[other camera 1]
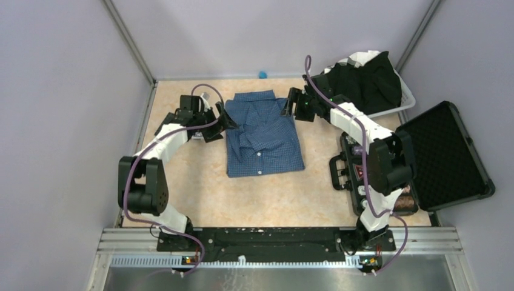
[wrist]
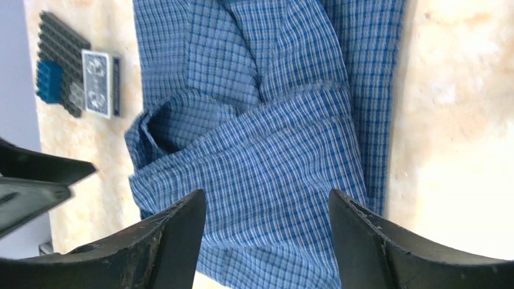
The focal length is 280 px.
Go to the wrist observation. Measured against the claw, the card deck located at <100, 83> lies left.
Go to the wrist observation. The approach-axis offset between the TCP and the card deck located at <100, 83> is 25.4 cm.
